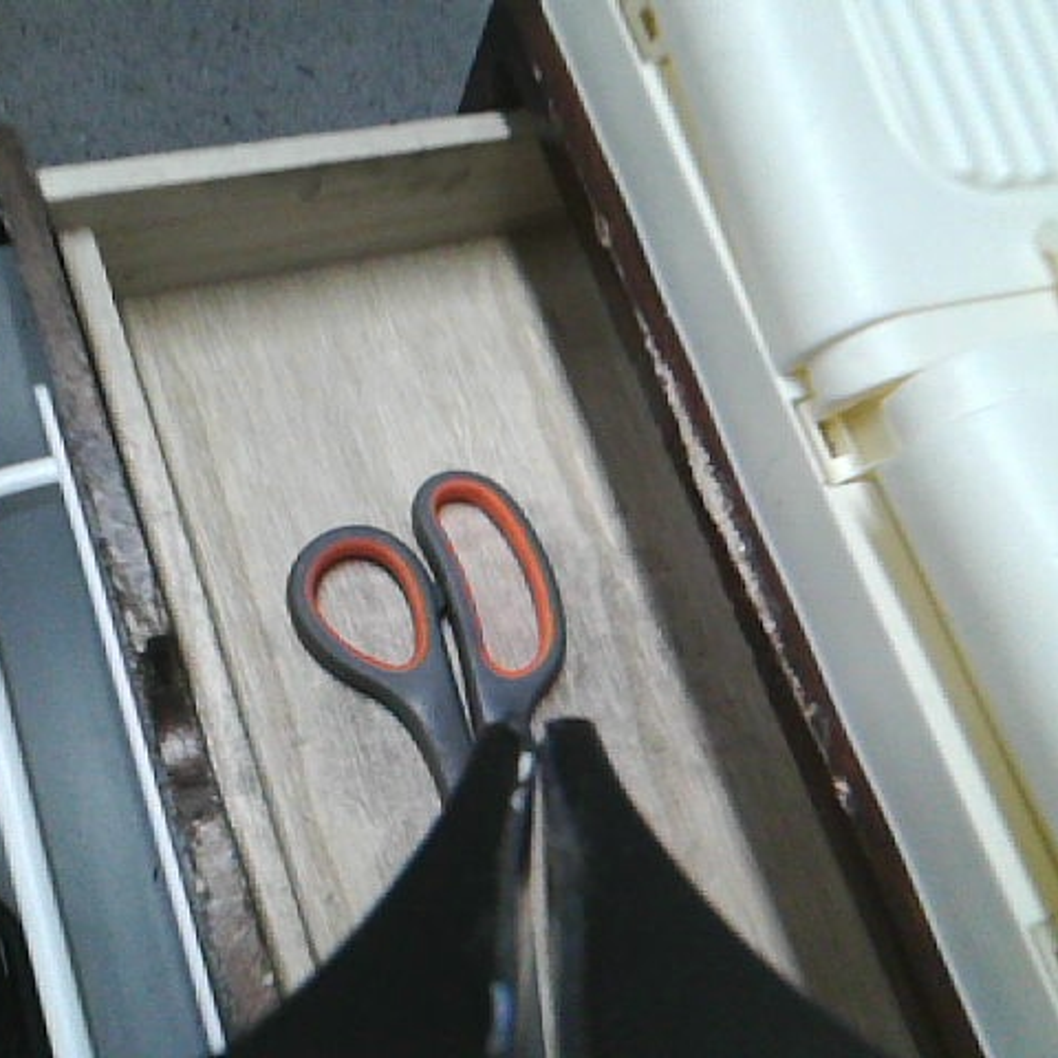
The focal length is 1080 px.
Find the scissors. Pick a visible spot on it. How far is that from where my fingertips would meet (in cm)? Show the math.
Where the fingertips would meet: at (545, 799), depth ~ 11.7 cm
Scissors: at (415, 688), depth ~ 30.0 cm
Ahead = object depth - fingertip depth = 30.0 - 11.7 = 18.3 cm
Right of the fingertips ~ -3.5 cm
Down from the fingertips ~ 1.9 cm
Total distance = sqrt(ahead**2 + right**2 + down**2) = sqrt(18.3**2 + (-3.5)**2 + 1.9**2) = 18.7 cm
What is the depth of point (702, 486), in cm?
26.7
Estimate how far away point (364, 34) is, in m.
0.576
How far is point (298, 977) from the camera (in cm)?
23.8
